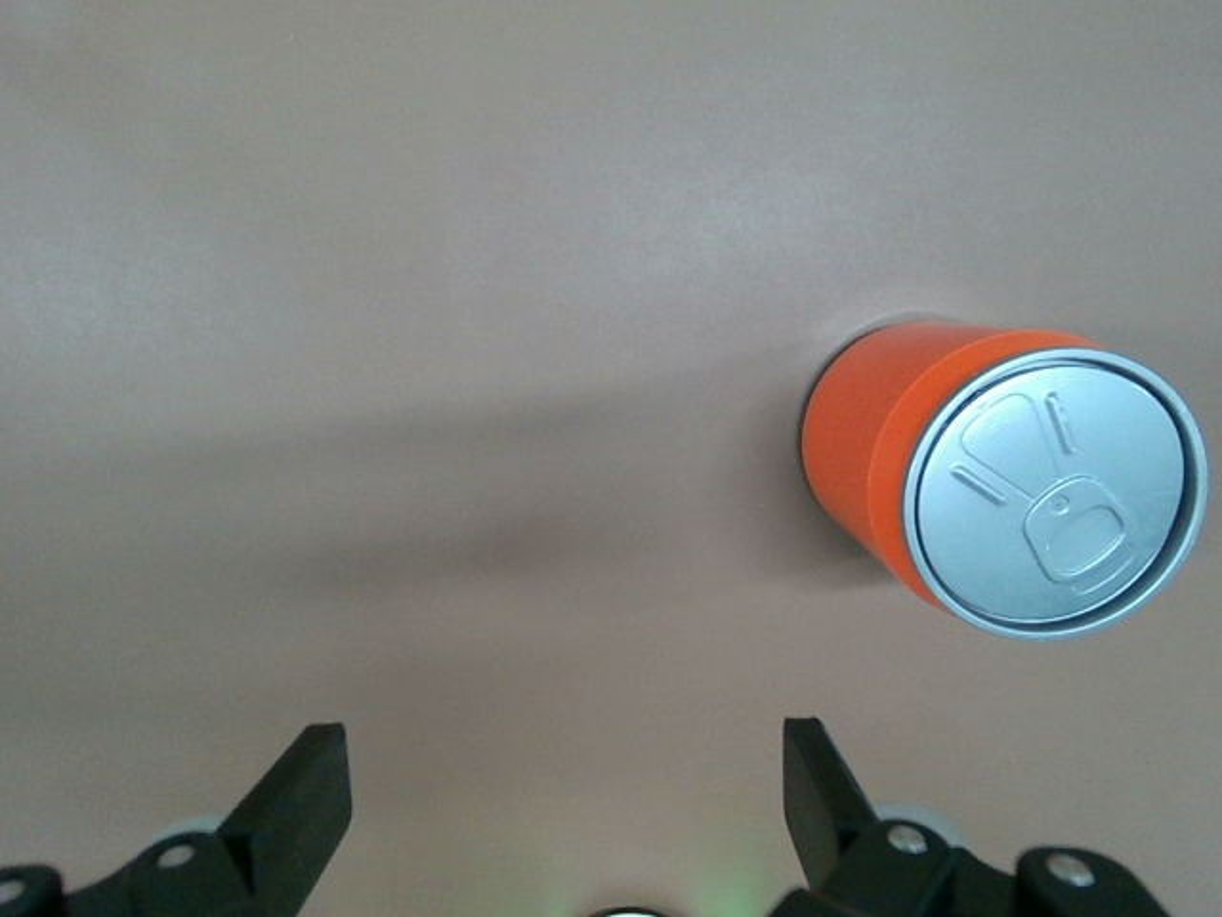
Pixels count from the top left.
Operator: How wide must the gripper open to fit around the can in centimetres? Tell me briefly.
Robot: The width across the can works out to 16.2 cm.
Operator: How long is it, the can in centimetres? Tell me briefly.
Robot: The longest visible dimension of the can is 25.2 cm.
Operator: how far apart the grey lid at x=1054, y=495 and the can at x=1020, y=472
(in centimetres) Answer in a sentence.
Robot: The direct distance between the grey lid at x=1054, y=495 and the can at x=1020, y=472 works out to 2.3 cm.
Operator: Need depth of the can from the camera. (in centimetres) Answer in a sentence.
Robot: The camera sees the can at a depth of 39.7 cm.
